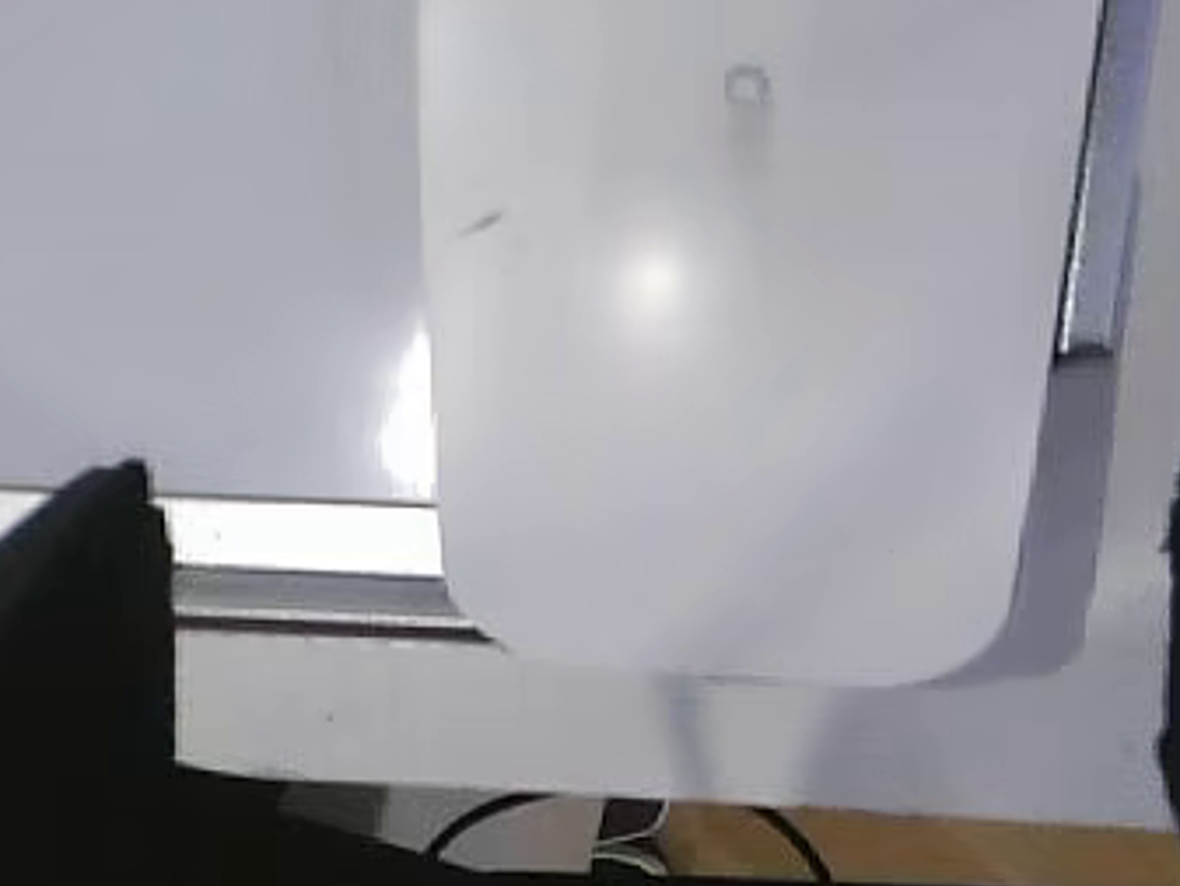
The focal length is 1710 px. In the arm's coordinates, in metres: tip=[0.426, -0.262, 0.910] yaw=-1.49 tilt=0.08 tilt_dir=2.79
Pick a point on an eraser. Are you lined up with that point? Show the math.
Eraser: at (775, 64)
Going straight down, the gripper lands at: (669, 219)
Gap right in the image ≈ 0.009 m
Gap up in the image ≈ 0.016 m
Image right, in the arm's axes = (cos(yaw), sin(yaw)) = (cos(-1.49), sin(-1.49)) = (0.081, -0.997)
Image up, in the arm's axes = (-sin(yaw), cos(yaw)) = (0.997, 0.081)
Move = gap right * image right + gap up * image up = 0.009 * (0.081, -0.997) + 0.016 * (0.997, 0.081) = (0.017, -0.008) m
Target = tip + move = (0.426, -0.262) + (0.017, -0.008) = (0.443, -0.270) m
Length of the move = sqrt(0.017^2 + (-0.008)^2) = 0.019 m
Lined up (within 0.02 m)? 0.019 < 0.02, so yes
